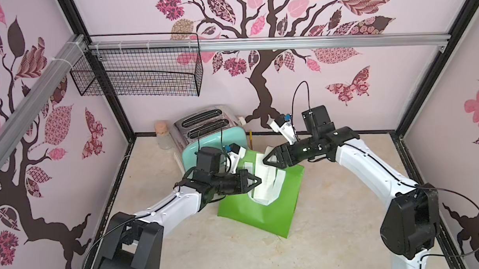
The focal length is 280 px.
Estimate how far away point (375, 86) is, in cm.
112.8
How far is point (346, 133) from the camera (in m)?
0.680
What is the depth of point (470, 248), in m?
0.901
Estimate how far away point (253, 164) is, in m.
0.870
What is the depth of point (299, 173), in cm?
83.3
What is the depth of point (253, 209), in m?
0.880
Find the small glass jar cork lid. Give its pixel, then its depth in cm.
(162, 127), 110.5 cm
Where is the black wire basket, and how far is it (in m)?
(97, 72), 0.978 m
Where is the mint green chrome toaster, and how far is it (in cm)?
(218, 126), 100.4 cm
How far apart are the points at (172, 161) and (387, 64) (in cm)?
89.0
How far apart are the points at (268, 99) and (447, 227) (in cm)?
80.6
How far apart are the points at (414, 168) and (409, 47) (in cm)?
47.9
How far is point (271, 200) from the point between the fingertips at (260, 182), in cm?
6.3
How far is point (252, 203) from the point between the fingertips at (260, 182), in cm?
6.9
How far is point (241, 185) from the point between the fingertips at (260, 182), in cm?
10.9
